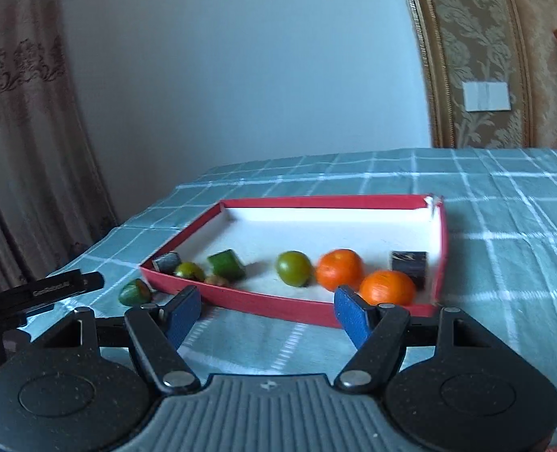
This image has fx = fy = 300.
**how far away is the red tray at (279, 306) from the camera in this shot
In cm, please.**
From the viewpoint of this photo, the red tray at (279, 306) is 24.3 cm away.

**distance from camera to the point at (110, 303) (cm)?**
Looking through the camera, the point at (110, 303) is about 32.7 cm away.

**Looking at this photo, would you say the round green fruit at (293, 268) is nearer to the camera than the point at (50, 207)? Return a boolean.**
true

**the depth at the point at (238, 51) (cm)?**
The estimated depth of the point at (238, 51) from the camera is 82.4 cm.

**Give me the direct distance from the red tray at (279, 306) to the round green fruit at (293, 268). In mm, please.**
The red tray at (279, 306) and the round green fruit at (293, 268) sit about 50 mm from each other.

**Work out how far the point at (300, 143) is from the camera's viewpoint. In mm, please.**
The range from the camera to the point at (300, 143) is 929 mm.

